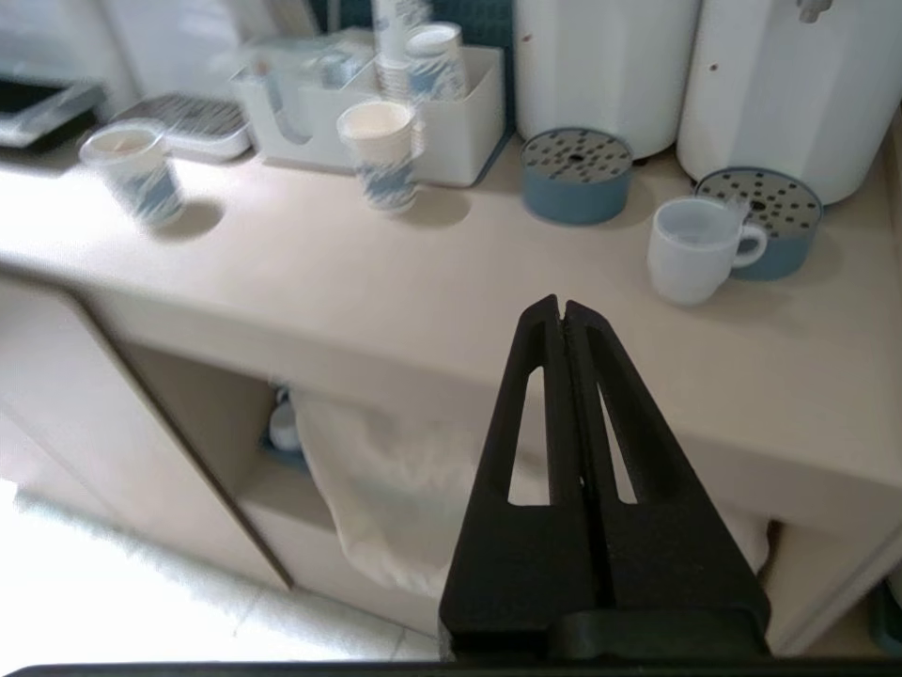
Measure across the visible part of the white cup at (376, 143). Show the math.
Physical span: about 10.8 cm
Edges: (375, 101), (378, 210)
Span in the image = sqrt((378 - 375)^2 + (210 - 101)^2) = 109 px
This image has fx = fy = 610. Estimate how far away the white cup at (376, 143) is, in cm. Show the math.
Distance from the camera = focal length * physical span / span in the image = 610 * 10.8 / 109 = 60.4 cm
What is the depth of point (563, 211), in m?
0.64
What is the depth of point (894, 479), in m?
0.43
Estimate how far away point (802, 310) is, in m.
0.55
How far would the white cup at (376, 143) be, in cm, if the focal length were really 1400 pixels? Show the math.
Distance from the camera = focal length * physical span / span in the image = 1400 * 10.8 / 109 = 138.7 cm
